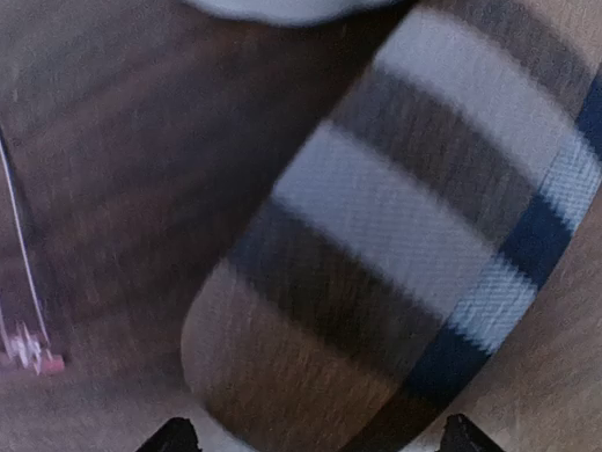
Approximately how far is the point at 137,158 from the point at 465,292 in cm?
10.4

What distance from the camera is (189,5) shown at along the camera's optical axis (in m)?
0.12

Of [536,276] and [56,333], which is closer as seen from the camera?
[536,276]

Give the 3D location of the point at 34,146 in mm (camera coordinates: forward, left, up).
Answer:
(126, 103, 31)

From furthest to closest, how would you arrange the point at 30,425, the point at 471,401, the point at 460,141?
the point at 30,425
the point at 471,401
the point at 460,141

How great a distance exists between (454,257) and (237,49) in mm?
92

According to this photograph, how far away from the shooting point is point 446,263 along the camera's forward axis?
0.07 meters

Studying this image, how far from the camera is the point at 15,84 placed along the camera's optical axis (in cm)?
12.9

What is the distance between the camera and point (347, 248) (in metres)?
0.07

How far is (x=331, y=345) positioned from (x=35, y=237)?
119 mm

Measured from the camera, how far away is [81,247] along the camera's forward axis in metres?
0.12

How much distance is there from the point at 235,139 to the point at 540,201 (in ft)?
0.28

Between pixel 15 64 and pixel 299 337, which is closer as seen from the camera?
pixel 299 337

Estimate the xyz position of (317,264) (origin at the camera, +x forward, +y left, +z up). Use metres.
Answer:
(0.073, -0.003, -0.007)

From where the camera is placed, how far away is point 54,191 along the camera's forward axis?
0.406 ft

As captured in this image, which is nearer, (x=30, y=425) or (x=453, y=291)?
(x=453, y=291)

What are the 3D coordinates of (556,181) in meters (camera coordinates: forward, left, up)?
(0.067, -0.051, 0.009)

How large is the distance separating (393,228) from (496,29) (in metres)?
0.05

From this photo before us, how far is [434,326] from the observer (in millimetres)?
70

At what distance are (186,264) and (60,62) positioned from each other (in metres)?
0.10

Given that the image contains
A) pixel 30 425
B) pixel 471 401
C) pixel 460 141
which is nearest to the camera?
pixel 460 141

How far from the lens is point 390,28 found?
11.0 cm

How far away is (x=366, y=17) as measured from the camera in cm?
11.1
